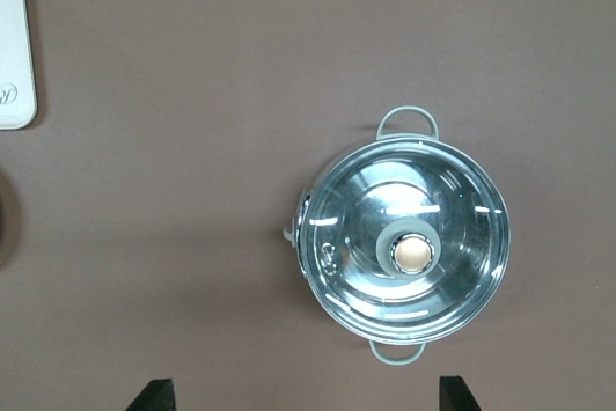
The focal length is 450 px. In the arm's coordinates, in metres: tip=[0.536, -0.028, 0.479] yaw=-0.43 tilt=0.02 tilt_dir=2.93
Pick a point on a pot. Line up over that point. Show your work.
Pot: pixel (397, 236)
Spot straight below the gripper: (331, 230)
Offset right in the picture ≈ 0.072 m
Offset up in the picture ≈ 0.007 m
Picture right, in the arm's axes = (cos(yaw), sin(yaw)) = (cos(-0.43), sin(-0.43)) = (0.909, -0.417)
Picture up, in the arm's axes = (-sin(yaw), cos(yaw)) = (0.417, 0.909)
Move = offset right * picture right + offset up * picture up = 0.072 * (0.909, -0.417) + 0.007 * (0.417, 0.909) = (0.068, -0.024) m
New position = tip + move = (0.536, -0.028) + (0.068, -0.024) = (0.604, -0.052) m
Distance to move = sqrt(0.068^2 + (-0.024)^2) = 0.072 m
Lined up to begin with (within 0.02 m)? 0.072 >= 0.02, so no
